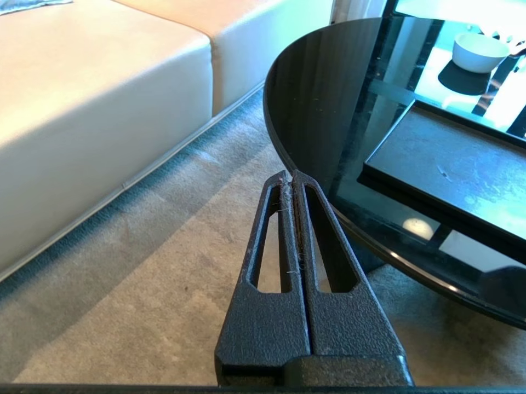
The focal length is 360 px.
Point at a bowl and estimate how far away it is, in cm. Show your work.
Pixel: (479, 52)
Edges: (453, 47), (502, 59)
Apparent size = sqrt((502 - 453)^2 + (59 - 47)^2) = 50 px
True size: about 10.7 cm
Distance = focal length * true size / apparent size = 360 * 10.7 / 50 = 77.0 cm
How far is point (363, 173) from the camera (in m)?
0.57
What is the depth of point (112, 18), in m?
0.94
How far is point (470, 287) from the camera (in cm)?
44.0
